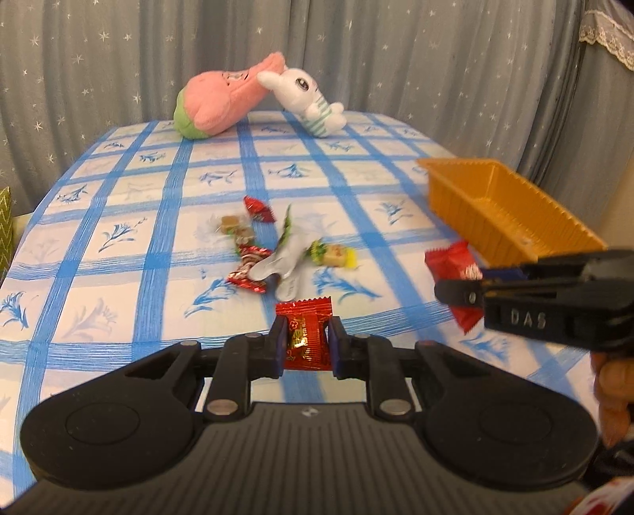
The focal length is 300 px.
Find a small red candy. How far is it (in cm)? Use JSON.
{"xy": [258, 210], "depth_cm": 32.3}
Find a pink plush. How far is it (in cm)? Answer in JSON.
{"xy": [216, 99], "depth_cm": 45.7}
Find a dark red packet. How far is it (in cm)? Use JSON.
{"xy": [307, 347], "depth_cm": 13.7}
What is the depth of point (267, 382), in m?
0.19
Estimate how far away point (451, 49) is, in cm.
69.5
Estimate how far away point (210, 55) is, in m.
0.65
